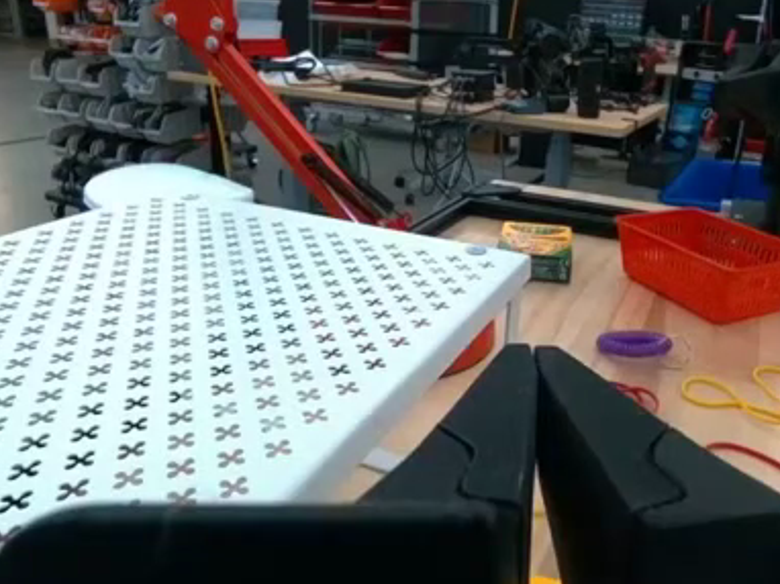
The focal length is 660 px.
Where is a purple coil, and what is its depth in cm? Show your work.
Position in the image: (636, 344)
Opposite edges: (597, 344), (672, 344)
Span in pixels = 672 − 597 = 75 px
Real span ≈ 5.8 cm
Distance from the camera = focal length × real span / span in pixels = 660 × 5.8 / 75 = 51.0 cm
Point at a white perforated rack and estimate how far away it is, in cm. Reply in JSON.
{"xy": [154, 352], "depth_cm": 20.9}
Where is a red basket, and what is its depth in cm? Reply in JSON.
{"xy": [752, 278], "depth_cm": 55.1}
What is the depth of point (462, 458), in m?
0.068
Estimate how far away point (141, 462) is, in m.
0.159
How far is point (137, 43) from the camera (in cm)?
268.1
